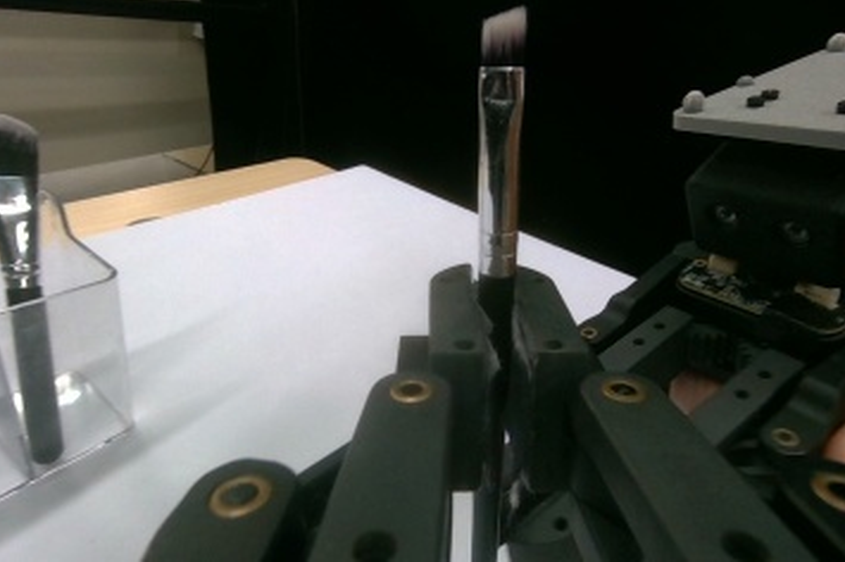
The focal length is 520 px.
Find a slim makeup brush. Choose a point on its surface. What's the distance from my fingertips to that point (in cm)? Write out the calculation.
Where the fingertips would meet: at (482, 310), depth ≈ 11.4 cm
Slim makeup brush: at (5, 139), depth ≈ 20.3 cm
Ahead = object depth - fingertip depth = 20.3 - 11.4 = 8.9 cm
Right of the fingertips ≈ -18.1 cm
Down from the fingertips ≈ -6.2 cm
Straight-line distance = √(ahead² + right² + down²) = √(8.9² + (-18.1)² + (-6.2)²) = 21.1 cm
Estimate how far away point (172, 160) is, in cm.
187.6
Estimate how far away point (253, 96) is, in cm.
129.8
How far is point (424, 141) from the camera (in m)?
1.155
